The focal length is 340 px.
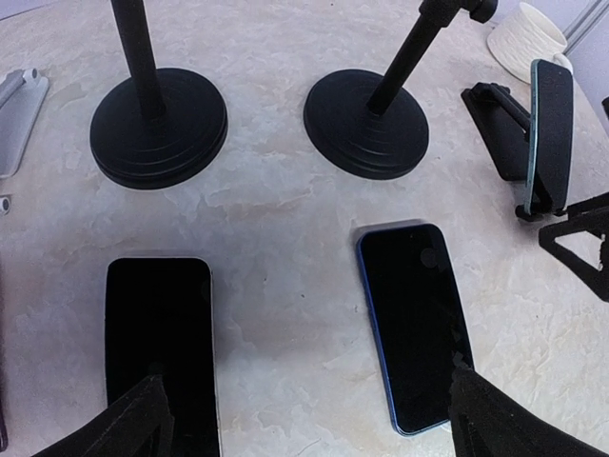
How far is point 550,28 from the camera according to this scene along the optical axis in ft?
1.108

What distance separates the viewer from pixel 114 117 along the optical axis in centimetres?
22.0

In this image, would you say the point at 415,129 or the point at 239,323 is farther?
the point at 415,129

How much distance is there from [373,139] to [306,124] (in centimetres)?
5.5

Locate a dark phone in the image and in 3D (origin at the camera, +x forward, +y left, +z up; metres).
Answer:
(550, 133), at (0.235, -0.217, 0.084)

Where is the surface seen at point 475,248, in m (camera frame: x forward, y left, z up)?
(0.258, -0.143, -0.016)

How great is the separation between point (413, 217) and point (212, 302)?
0.163 metres

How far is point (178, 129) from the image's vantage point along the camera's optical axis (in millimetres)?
226

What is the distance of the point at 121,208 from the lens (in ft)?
0.702

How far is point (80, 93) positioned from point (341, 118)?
236mm

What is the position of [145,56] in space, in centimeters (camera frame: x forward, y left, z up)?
(17.0, 9.7, 10.5)

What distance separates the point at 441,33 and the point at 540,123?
8.72 inches

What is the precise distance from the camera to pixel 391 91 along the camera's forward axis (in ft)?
0.776

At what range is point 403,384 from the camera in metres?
0.202

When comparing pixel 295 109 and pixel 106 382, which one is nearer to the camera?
pixel 106 382

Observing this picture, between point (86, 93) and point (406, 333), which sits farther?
point (86, 93)

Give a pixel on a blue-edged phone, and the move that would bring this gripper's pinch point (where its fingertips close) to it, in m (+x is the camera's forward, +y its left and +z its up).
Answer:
(414, 324), offset (0.123, -0.074, -0.015)

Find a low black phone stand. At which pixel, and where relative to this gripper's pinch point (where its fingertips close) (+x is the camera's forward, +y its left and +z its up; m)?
(495,109), offset (0.227, -0.212, 0.185)

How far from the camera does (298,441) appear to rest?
182 millimetres

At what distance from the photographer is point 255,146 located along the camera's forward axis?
252 mm
